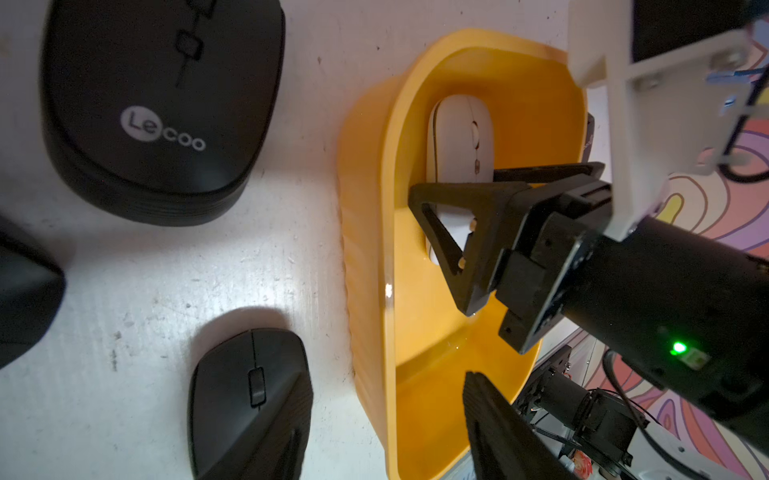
Report the white mouse at (460, 131)'s offset above or below the gripper's aim line in the end effector's frame.
1. up: 0.07 meters
2. down: 0.07 meters
-> 1
Which way is the black mouse at (161, 75) from the gripper, left or right?
1. left
2. right
-> 1
For alignment with the black mice at (249, 387), what lateral step should the arm take?
1. left: 0.07 meters
2. right: 0.07 meters
-> 1
tell me up or down in the wrist image to point at the black mouse at (161, 75)
1. down
2. up
-> 2
Estimate the left/right move needed to align the gripper with the white mouse at (460, 131).
1. left: 0.05 meters
2. right: 0.05 meters
-> 2
How far must you still advance to be level with the black mice at (249, 387)?
1. 0.02 meters
2. 0.04 meters
-> 1
how far ahead along the gripper direction is the black mouse at (161, 75)
1. 0.07 meters
2. 0.14 meters
3. 0.03 meters
-> 3
